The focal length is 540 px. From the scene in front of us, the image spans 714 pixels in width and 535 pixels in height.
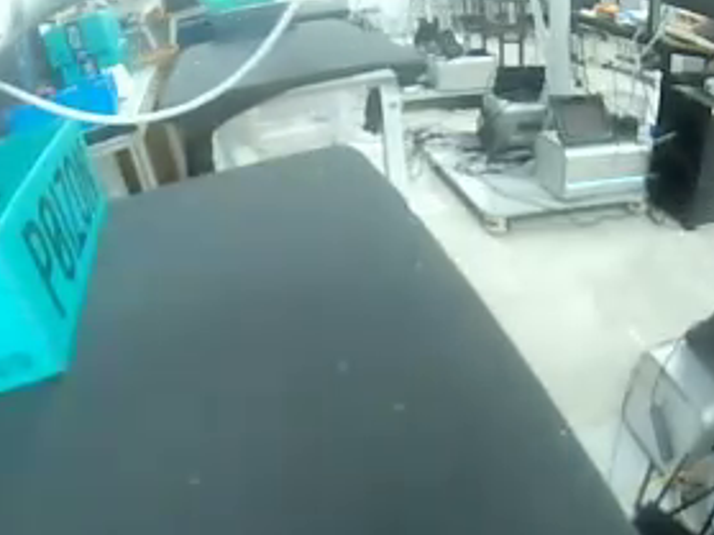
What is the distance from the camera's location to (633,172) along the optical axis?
1.973 m

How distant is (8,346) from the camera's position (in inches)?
16.19

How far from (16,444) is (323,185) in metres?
0.487

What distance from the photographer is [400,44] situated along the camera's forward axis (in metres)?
1.580

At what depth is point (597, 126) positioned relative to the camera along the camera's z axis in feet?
6.260

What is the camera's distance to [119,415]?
0.397 meters

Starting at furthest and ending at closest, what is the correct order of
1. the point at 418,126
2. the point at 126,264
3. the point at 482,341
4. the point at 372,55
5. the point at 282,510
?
the point at 418,126 > the point at 372,55 > the point at 126,264 > the point at 482,341 > the point at 282,510

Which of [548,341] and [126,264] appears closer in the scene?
[126,264]

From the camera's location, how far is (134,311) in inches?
20.39

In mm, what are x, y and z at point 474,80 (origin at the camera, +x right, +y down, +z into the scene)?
(739, -1176, 3181)

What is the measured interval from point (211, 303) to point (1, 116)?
133.3 cm

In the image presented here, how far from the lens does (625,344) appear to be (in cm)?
144.1

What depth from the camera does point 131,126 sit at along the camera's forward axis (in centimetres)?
134.5

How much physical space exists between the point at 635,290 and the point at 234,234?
1.491 metres

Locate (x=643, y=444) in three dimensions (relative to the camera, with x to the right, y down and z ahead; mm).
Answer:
(632, 348, 1010)

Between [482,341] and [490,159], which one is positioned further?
[490,159]

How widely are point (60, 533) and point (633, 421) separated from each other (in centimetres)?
111.4

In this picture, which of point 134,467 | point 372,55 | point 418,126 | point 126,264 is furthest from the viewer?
point 418,126

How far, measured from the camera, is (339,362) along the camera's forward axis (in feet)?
1.399

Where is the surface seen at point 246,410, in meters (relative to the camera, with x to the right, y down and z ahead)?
(-0.083, 0.107, 0.391)

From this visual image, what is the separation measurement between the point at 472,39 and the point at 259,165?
131.83 inches

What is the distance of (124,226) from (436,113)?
2.725 meters

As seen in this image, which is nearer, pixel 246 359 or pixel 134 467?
pixel 134 467
